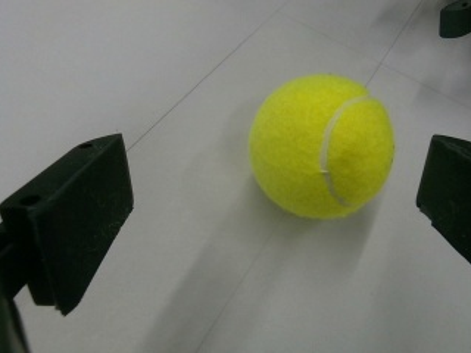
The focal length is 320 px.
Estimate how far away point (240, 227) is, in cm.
16.4
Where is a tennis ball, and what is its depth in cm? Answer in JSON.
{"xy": [320, 141], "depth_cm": 12.3}
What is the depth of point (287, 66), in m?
0.227
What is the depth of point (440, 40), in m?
0.263
